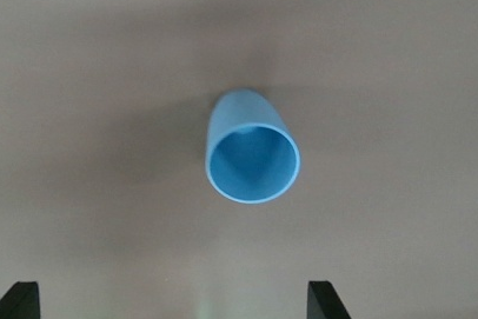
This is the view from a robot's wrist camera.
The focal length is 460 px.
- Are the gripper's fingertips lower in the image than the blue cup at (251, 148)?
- Yes.
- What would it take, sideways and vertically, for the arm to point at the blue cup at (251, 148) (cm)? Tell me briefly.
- Roughly 5.7 centimetres to the right and 0.7 centimetres up.
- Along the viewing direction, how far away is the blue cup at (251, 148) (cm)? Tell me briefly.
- The blue cup at (251, 148) sits about 45.5 centimetres away.
